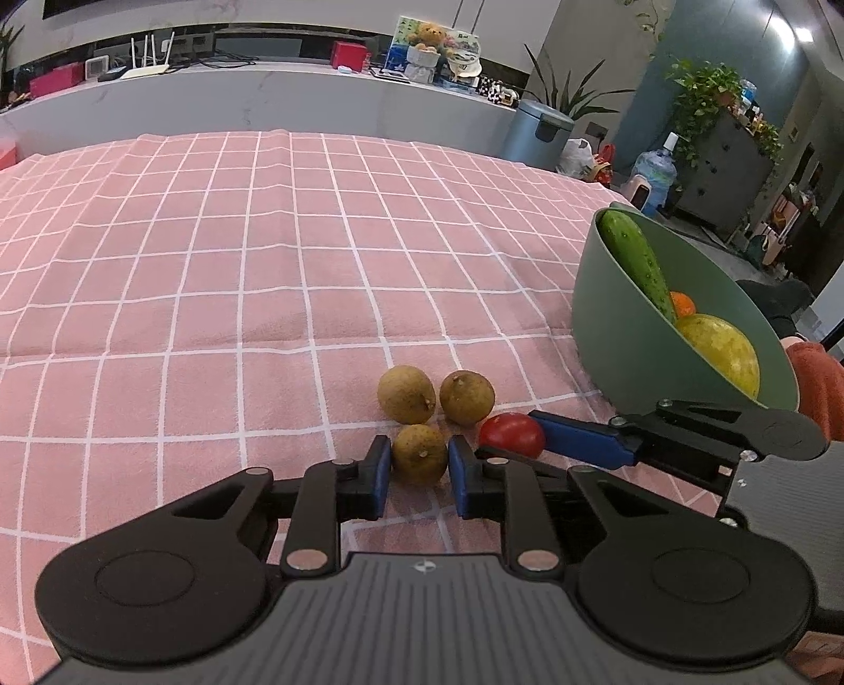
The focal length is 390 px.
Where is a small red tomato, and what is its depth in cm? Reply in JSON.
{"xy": [511, 431], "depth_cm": 16.8}
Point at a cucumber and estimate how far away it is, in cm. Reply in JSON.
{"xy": [625, 241], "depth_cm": 22.7}
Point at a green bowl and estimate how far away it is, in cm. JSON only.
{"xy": [634, 355], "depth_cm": 18.6}
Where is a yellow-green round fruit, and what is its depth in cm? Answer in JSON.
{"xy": [713, 336], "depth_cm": 16.3}
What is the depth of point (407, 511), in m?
0.15
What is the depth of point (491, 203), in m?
0.39
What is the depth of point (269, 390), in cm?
17.5
